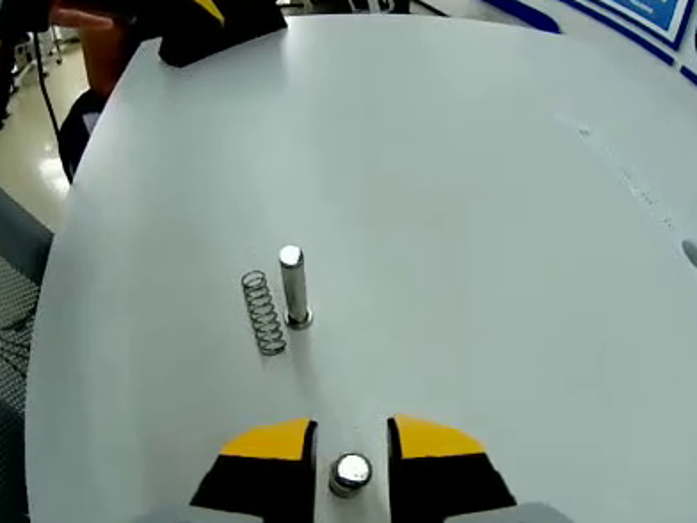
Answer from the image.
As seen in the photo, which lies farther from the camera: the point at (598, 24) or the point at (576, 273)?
The point at (598, 24) is deeper.

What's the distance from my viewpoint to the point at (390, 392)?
Estimated at 19.4 centimetres.

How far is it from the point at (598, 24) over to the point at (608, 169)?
Roughly 226.2 centimetres in a straight line.

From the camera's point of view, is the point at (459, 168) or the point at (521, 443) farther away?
The point at (459, 168) is further.

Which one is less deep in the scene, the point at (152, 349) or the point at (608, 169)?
Going with the point at (152, 349).

